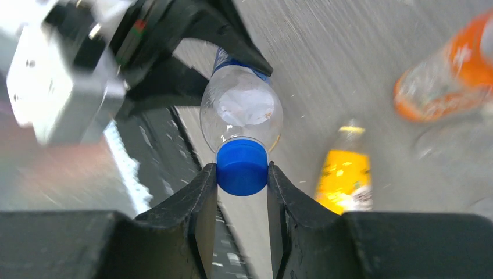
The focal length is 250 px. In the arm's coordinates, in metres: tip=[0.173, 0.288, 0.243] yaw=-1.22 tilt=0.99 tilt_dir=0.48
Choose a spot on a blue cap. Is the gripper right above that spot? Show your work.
Blue cap: pixel (242, 154)
Going straight down, the gripper lands at: (242, 168)
Gap right in the image ≈ 0.002 m
Gap up in the image ≈ 0.008 m
Image right, in the arm's axes = (cos(yaw), sin(yaw)) = (cos(-1.22), sin(-1.22)) = (0.344, -0.939)
Image up, in the arm's axes = (-sin(yaw), cos(yaw)) = (0.939, 0.344)
Move = gap right × image right + gap up × image up = 0.002 × (0.344, -0.939) + 0.008 × (0.939, 0.344) = (0.008, 0.001) m
Target = tip + move = (0.173, 0.288) + (0.008, 0.001) = (0.181, 0.289) m
Length of the move = √(0.008² + 0.001²) = 0.008 m
Lined up (within 0.02 m)? 0.008 < 0.02, so yes
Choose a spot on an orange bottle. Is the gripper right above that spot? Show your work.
Orange bottle: pixel (444, 87)
Going straight down, the gripper lands at: (242, 168)
Gap right in the image ≈ 0.166 m
Gap up in the image ≈ 0.075 m
Image right, in the arm's axes = (cos(yaw), sin(yaw)) = (cos(-1.22), sin(-1.22)) = (0.344, -0.939)
Image up, in the arm's axes = (-sin(yaw), cos(yaw)) = (0.939, 0.344)
Move = gap right × image right + gap up × image up = 0.166 × (0.344, -0.939) + 0.075 × (0.939, 0.344) = (0.128, -0.130) m
Target = tip + move = (0.173, 0.288) + (0.128, -0.130) = (0.301, 0.158) m
Length of the move = √(0.128² + (-0.130)²) = 0.182 m
Lined up (within 0.02 m)? 0.182 ≥ 0.02, so no
